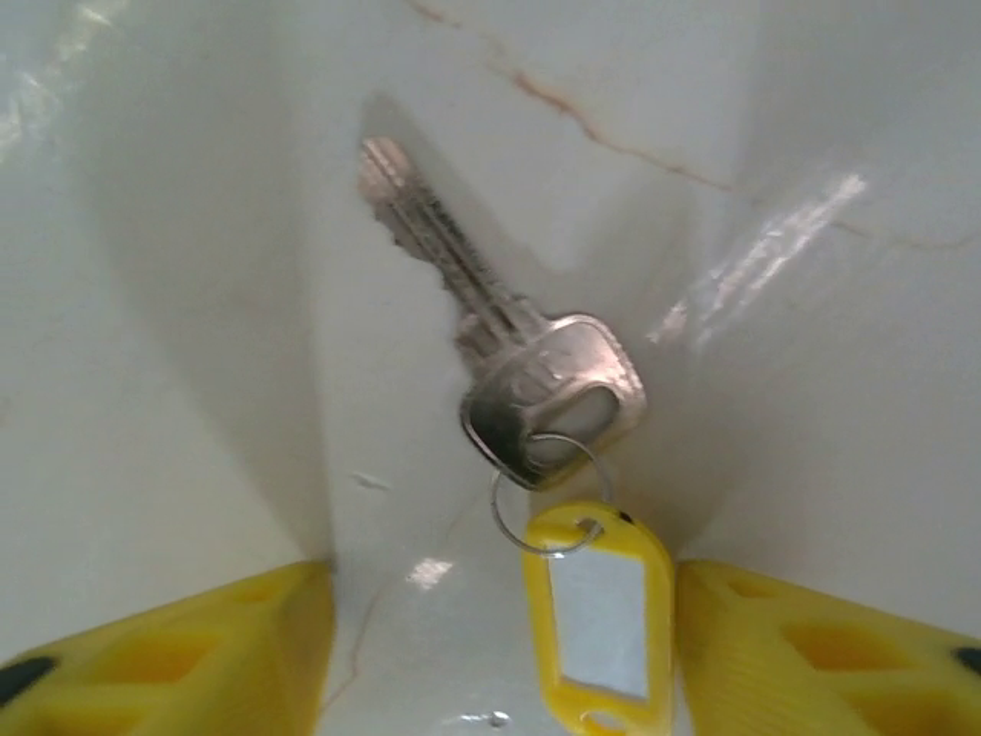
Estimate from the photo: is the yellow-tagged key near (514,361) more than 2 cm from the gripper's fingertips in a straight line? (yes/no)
Yes.

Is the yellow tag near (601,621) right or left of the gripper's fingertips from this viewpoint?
right

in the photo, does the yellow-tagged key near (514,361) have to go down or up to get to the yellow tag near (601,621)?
down

